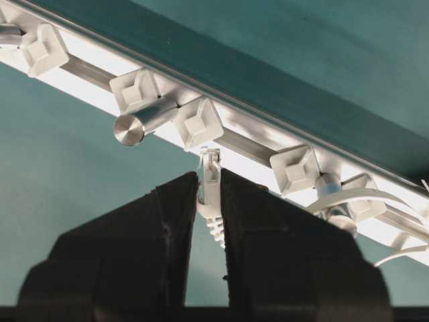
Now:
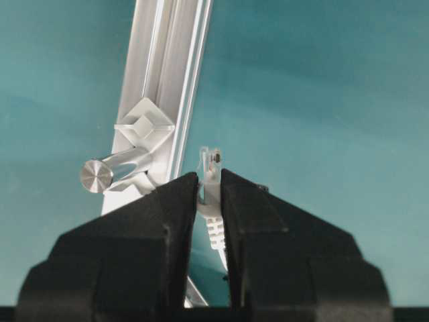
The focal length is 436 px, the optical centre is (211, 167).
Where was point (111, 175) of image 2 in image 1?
moved
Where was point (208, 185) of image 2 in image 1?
moved
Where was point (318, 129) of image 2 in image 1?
out of view
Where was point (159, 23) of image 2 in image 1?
out of view
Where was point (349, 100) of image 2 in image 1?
out of view
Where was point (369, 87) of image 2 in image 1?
out of view
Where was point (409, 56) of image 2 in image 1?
out of view
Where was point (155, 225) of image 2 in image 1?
on the gripper
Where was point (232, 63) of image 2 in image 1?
out of view
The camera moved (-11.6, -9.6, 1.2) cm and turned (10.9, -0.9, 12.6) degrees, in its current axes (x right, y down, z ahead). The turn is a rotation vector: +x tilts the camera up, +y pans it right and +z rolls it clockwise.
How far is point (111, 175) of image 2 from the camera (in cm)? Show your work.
In image 1: it moved, so can't triangulate
Estimated depth ≈ 15.0 cm
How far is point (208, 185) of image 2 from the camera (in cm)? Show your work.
In image 1: it moved, so can't triangulate
Estimated depth ≈ 15.3 cm
